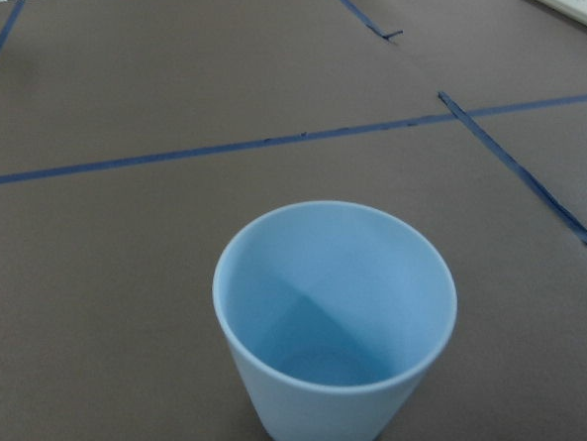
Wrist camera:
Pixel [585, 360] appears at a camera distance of 22.1 cm.
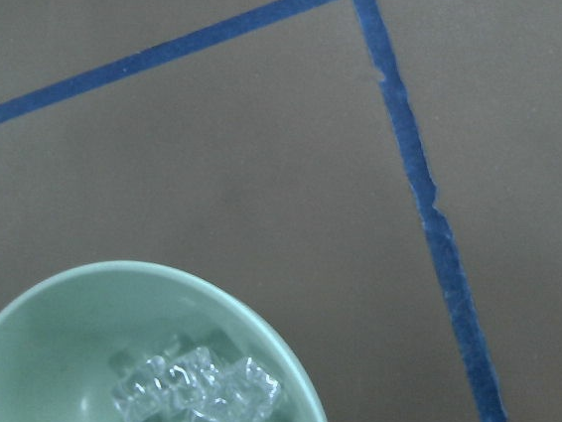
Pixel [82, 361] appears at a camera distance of 18.1 cm.
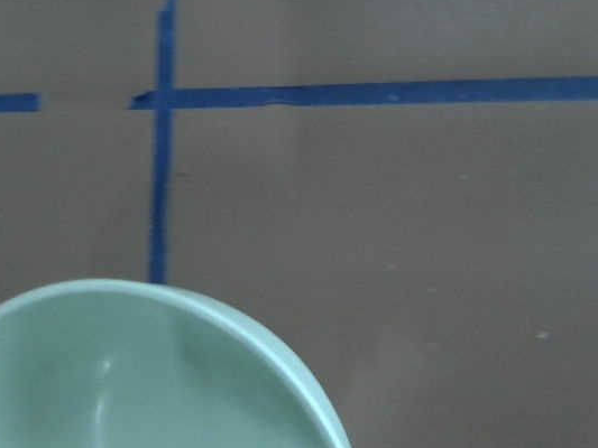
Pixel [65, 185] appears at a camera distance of 27.3 cm.
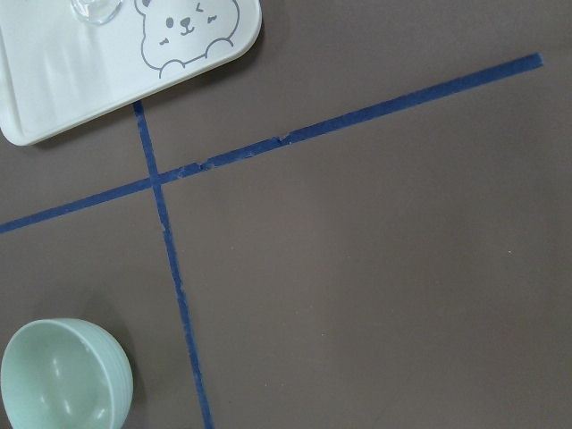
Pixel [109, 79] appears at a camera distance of 40.0 cm.
